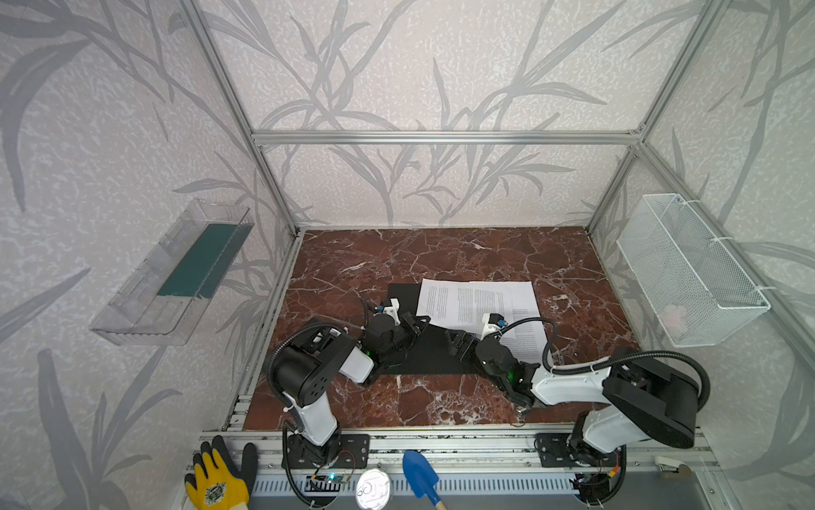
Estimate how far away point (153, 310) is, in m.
0.64
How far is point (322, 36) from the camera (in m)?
0.78
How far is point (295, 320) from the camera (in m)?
0.99
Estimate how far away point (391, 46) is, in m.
0.80
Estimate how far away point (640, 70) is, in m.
0.84
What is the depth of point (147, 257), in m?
0.63
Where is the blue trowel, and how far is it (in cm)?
(421, 475), 71.9 cm
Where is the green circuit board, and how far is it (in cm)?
(331, 482), 72.6 cm
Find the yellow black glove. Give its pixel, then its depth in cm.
(212, 484), 69.1 cm
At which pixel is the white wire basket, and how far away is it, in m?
(686, 292), 0.806 m
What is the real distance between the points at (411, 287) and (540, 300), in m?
0.43
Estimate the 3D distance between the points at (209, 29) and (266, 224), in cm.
55.6
